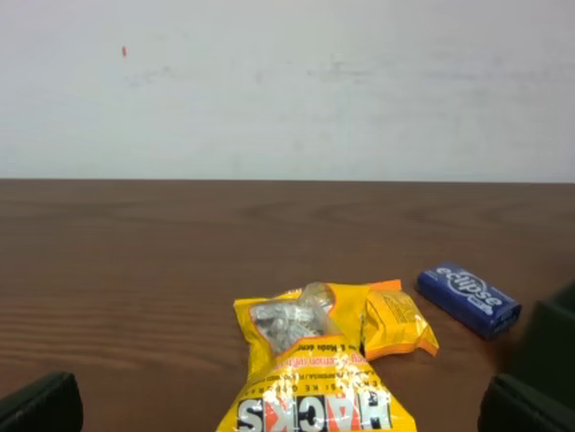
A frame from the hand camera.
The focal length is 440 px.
(1) how long the blue wrapper at (456,290) is? Tell me briefly.
Solution: I'd say 7.7 cm.
(2) What's the depth of the yellow packet at (316,413) in this frame? Tell me briefly.
Solution: It's about 24.4 cm away.
(3) Depth of the blue wrapper at (456,290) from the viewer? Tell me briefly.
Solution: Roughly 35.9 cm from the viewpoint.
